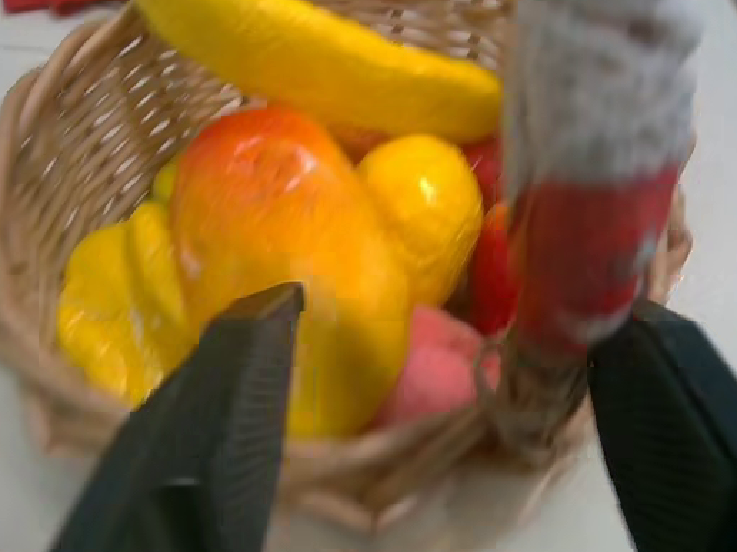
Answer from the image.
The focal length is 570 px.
The z-distance from the camera to the yellow lemon seen at (426, 197) is 0.184 m.
distance from the yellow lemon seen at (426, 197) to the point at (317, 134) is roughly 0.040 m
From where the picture was taken, the point at (317, 134) is about 0.178 m away.
From where the picture was taken, the point at (324, 183) is about 0.161 m away.
For the point at (617, 243) versus the point at (229, 64), closer to the camera is the point at (617, 243).
The point at (469, 134) is at a depth of 0.216 m.
